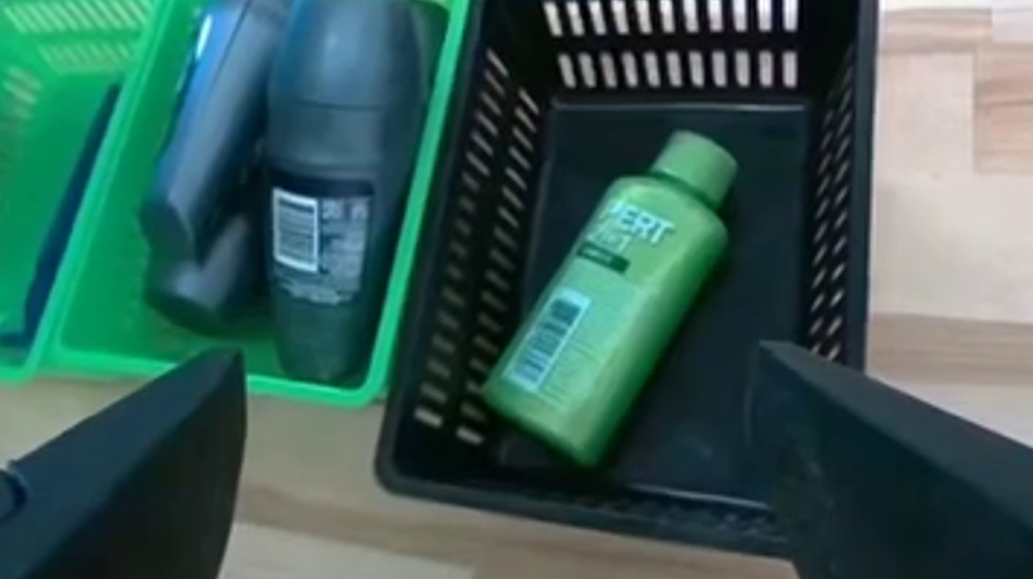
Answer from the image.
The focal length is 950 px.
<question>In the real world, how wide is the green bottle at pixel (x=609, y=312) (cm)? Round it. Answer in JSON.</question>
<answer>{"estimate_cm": 4}</answer>
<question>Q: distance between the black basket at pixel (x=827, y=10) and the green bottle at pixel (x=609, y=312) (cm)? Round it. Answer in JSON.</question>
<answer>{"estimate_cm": 10}</answer>
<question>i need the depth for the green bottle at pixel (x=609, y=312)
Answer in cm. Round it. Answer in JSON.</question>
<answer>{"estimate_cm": 26}</answer>
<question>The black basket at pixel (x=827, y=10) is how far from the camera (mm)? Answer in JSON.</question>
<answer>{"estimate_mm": 258}</answer>
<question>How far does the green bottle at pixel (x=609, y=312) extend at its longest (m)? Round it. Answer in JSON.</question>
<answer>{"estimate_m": 0.10}</answer>
